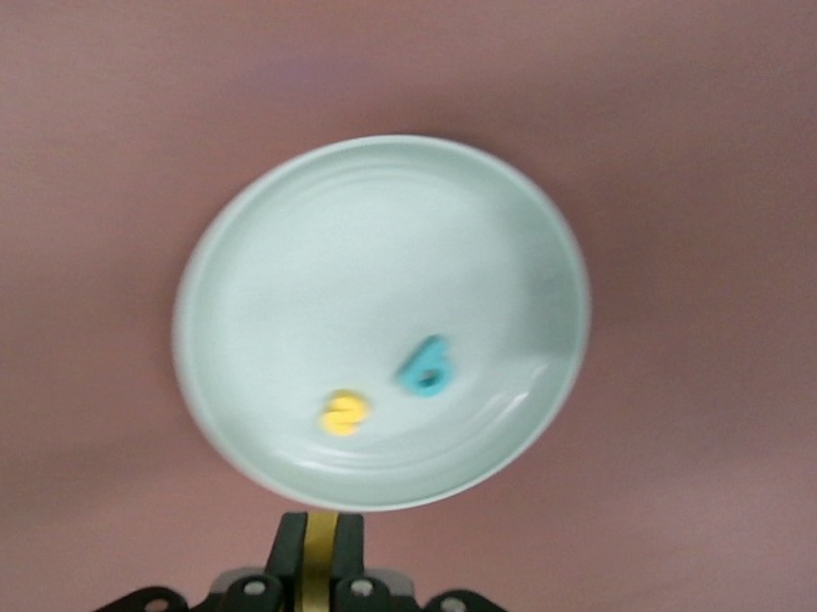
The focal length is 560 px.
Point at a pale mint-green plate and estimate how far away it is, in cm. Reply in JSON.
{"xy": [379, 247], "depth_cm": 26.9}
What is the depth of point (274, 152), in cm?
24.8
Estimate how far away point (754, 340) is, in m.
0.320
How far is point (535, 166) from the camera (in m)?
0.264
